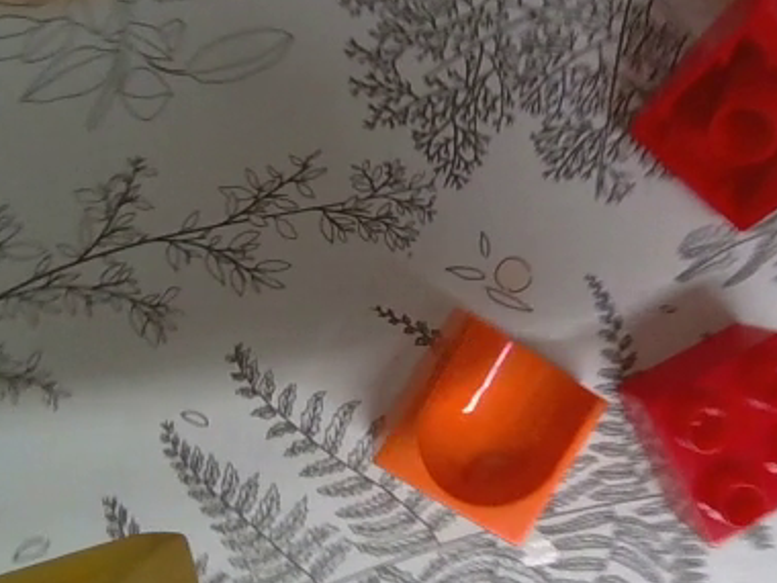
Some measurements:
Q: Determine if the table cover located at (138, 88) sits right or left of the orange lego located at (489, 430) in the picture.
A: left
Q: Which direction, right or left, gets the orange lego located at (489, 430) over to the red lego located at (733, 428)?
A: right
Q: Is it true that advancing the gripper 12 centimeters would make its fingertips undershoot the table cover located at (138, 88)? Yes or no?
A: no
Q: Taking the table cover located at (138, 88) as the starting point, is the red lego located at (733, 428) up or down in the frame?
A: down
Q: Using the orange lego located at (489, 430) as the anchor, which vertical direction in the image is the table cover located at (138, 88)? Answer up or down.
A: up
